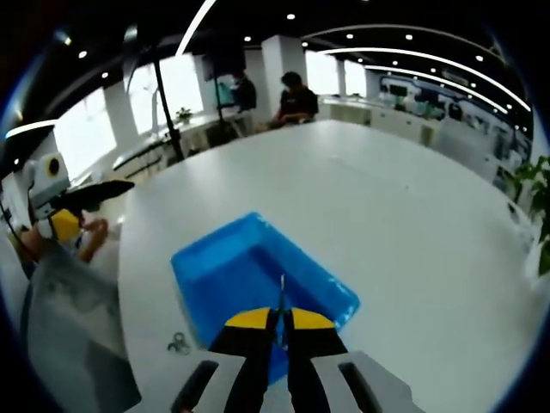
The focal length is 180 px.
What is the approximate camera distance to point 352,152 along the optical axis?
1.705 feet

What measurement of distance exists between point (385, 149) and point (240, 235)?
0.616m

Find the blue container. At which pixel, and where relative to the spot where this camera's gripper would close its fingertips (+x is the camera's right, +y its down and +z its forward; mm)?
[233, 268], offset (-63, 2, 103)

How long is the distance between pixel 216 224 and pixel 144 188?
0.417m

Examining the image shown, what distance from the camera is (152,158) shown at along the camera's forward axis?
290.6 centimetres

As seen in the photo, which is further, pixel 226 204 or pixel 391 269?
pixel 226 204

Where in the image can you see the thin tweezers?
(281, 302)

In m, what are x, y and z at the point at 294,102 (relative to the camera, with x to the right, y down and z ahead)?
(0.181, -1.295, 1.717)

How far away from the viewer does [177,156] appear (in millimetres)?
784

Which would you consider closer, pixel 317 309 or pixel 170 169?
pixel 317 309

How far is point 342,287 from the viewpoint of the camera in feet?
0.457

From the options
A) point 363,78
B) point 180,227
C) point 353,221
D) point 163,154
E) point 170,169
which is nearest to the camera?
point 353,221

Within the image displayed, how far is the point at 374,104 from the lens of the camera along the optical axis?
335.5 cm

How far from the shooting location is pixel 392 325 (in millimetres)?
145

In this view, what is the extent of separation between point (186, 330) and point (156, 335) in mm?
47

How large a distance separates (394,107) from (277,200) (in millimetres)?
5347

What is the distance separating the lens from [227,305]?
0.612ft

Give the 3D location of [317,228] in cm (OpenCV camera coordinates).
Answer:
(6.1, 1.4, 27.6)

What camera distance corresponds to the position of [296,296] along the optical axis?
189 mm
